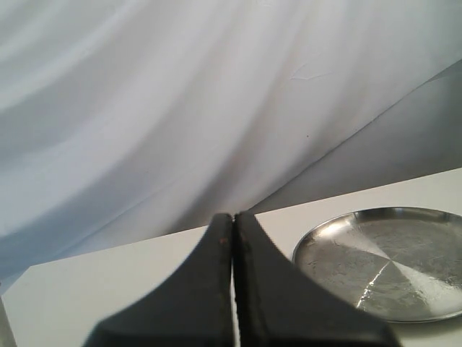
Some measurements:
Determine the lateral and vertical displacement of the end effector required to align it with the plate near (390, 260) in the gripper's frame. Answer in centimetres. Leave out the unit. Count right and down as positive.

15.6, 14.6

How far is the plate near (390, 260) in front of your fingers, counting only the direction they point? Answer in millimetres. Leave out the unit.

193

